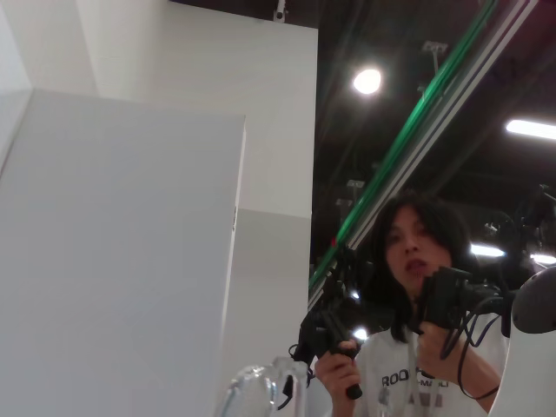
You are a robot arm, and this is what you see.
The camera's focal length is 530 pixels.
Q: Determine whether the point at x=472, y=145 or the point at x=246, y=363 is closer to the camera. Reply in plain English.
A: For the point at x=472, y=145 versus the point at x=246, y=363, closer to the camera is the point at x=246, y=363.
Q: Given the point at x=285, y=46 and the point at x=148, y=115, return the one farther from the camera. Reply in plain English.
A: Comparing how far the point at x=285, y=46 and the point at x=148, y=115 are from the camera, the farther is the point at x=285, y=46.
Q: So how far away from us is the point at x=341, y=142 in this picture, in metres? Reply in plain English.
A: Measured from the camera, the point at x=341, y=142 is 4.62 m away.
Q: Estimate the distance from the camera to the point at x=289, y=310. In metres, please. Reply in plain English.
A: Along the camera's viewing axis, the point at x=289, y=310 is 1.92 m out.
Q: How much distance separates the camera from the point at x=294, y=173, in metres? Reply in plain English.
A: The range from the camera to the point at x=294, y=173 is 2.21 m.
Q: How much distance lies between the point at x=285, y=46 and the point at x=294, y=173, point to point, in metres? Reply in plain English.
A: A straight line from the point at x=285, y=46 to the point at x=294, y=173 would be 0.72 m long.
